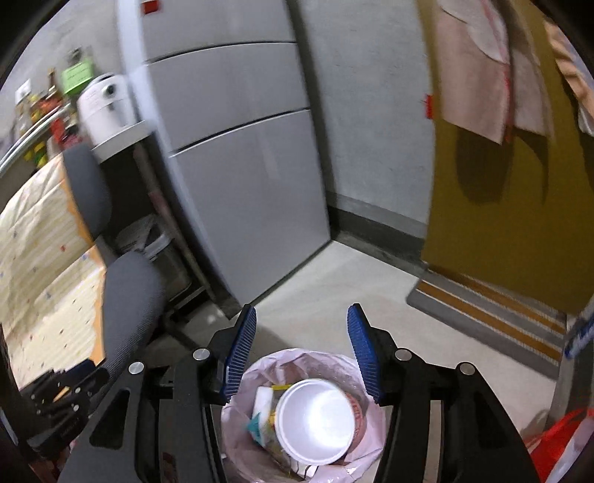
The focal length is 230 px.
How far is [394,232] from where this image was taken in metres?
0.862

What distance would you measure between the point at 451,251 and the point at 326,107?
0.686 m

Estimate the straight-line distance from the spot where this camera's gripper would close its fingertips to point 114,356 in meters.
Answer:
0.284

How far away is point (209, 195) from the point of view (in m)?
0.580

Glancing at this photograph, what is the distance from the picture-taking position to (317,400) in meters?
0.341

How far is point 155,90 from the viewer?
355 mm

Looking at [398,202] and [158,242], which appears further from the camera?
[398,202]

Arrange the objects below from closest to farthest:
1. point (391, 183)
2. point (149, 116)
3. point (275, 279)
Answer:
point (149, 116)
point (391, 183)
point (275, 279)

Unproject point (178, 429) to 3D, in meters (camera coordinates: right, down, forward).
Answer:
(-0.032, 0.046, 0.041)

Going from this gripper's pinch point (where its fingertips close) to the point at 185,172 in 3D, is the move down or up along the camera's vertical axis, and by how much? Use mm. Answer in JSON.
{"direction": "up", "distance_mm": 245}

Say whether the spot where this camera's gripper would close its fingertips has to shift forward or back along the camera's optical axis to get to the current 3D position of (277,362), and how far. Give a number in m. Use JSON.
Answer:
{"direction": "forward", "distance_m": 0.251}

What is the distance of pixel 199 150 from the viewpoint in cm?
50.8

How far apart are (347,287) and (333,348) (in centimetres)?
26.0

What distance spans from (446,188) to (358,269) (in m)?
0.485

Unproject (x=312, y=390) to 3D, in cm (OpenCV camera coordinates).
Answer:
(2.2, 23.6, 34.6)

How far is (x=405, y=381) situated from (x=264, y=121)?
2.337 ft

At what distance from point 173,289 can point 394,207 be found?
899 mm

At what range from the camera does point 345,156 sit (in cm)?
82.9

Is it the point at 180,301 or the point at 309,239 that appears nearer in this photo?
the point at 180,301

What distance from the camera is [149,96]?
0.380m

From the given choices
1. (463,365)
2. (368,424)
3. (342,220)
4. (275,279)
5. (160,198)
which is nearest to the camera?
(463,365)

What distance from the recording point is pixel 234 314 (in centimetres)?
84.2

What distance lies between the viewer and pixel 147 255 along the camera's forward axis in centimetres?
64.3

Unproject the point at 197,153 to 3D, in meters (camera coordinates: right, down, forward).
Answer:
(-0.264, -0.260, 0.507)

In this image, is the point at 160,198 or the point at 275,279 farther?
the point at 275,279

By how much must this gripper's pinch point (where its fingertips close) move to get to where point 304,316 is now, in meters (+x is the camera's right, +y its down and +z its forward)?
(0.015, 0.180, 0.653)

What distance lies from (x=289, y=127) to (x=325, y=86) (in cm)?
24.5
